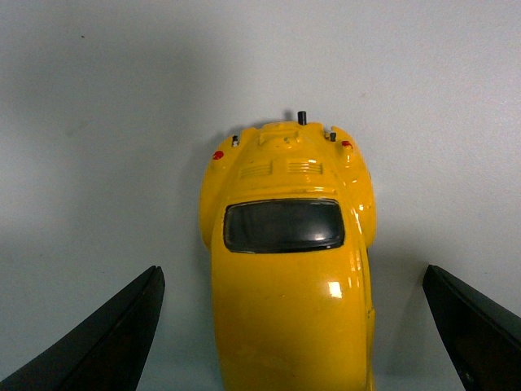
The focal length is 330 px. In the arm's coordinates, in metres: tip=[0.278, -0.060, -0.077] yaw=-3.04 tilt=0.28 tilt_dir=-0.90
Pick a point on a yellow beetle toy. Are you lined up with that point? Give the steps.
Yellow beetle toy: at (289, 278)
Spot straight below the gripper: (288, 268)
Gap right in the picture: about 0.001 m
Gap up in the picture: about 0.014 m, after correcting for the viewing angle (in raw pixels, the point is below the landing spot)
Picture right, in the arm's axes = (cos(yaw), sin(yaw)) = (cos(-3.04), sin(-3.04)) = (-0.995, -0.101)
Picture up, in the arm's axes = (-sin(yaw), cos(yaw)) = (0.101, -0.995)
Move = gap right * picture right + gap up * picture up = 0.001 * (-0.995, -0.101) + 0.014 * (0.101, -0.995) = (0.000, -0.014) m
New position = tip + move = (0.278, -0.060) + (0.000, -0.014) = (0.278, -0.074) m
Distance to move = sqrt(0.000^2 + (-0.014)^2) = 0.014 m
Lined up (within 0.02 m)? 0.014 < 0.02, so yes
